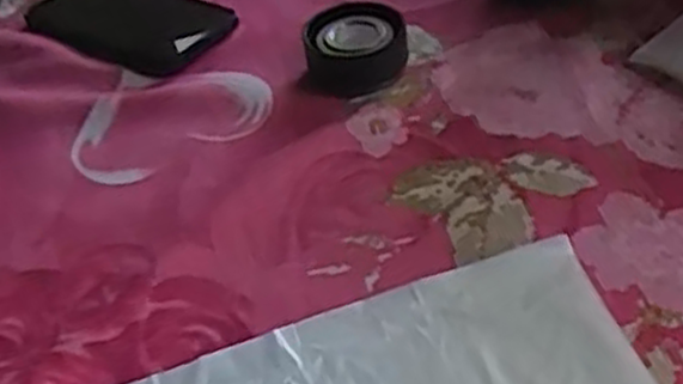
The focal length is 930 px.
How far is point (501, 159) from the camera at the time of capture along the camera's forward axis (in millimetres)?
538

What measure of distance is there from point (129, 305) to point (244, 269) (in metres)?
0.061

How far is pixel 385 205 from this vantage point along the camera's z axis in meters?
0.528

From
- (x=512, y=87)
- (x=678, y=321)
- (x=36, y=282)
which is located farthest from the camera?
(x=512, y=87)

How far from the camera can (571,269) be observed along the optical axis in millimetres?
472

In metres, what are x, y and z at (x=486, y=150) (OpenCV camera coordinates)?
(0.086, -0.025, 0.544)

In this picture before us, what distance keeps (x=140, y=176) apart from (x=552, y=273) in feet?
0.830

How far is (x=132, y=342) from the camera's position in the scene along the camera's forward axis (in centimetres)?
47.7

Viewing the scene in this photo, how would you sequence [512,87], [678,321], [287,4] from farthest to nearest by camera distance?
[287,4] > [512,87] > [678,321]

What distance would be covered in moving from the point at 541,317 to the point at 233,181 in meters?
0.200

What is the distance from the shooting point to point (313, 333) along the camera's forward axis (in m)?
0.460

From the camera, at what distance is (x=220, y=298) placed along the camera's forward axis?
0.490 meters

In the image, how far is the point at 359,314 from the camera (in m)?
0.463

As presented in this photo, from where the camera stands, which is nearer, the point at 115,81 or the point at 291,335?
the point at 291,335

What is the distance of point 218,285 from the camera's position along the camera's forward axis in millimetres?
495

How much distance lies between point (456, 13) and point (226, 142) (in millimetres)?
202

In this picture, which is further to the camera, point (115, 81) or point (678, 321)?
point (115, 81)

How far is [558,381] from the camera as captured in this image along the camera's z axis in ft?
1.397

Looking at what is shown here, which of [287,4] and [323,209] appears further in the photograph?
[287,4]

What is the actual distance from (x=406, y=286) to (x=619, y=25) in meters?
0.256

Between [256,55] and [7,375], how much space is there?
0.283m

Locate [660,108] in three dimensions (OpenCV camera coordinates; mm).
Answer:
(194, -51, 553)

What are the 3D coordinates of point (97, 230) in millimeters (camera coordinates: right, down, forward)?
(-136, 21, 532)
